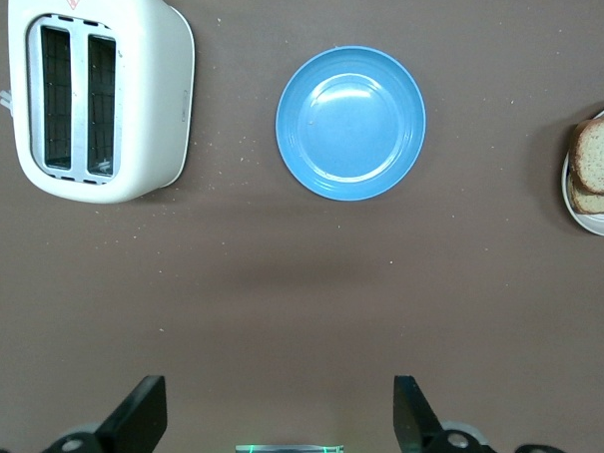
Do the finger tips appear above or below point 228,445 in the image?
In the image, the finger tips are above point 228,445.

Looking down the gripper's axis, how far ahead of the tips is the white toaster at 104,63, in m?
The white toaster at 104,63 is 0.241 metres ahead.

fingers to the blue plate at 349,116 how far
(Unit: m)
0.432 metres.

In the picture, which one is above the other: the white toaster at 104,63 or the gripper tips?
In the picture, the white toaster at 104,63 is above the gripper tips.

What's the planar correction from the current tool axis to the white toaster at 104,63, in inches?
It's 7.6 inches left and 8.6 inches up in the gripper's frame.

